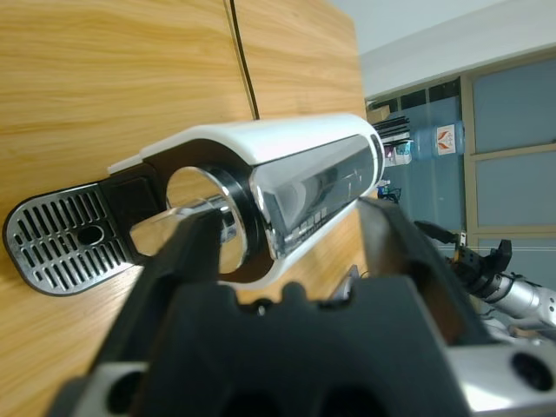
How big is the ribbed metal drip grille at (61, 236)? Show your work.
Actual span ≈ 8.2 cm
Edge pixels: (43, 195), (85, 289)
Span in the image = √((85 - 43)² + (289 - 195)²) = 103 px
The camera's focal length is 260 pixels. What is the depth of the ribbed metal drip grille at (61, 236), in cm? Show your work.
Depth = focal length · actual span / span in the image = 260 · 8.2 / 103 = 20.7 cm
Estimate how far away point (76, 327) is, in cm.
23.3
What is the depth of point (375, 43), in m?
1.983
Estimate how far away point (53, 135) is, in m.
0.222
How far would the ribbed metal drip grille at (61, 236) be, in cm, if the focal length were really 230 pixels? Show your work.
Depth = focal length · actual span / span in the image = 230 · 8.2 / 103 = 18.3 cm
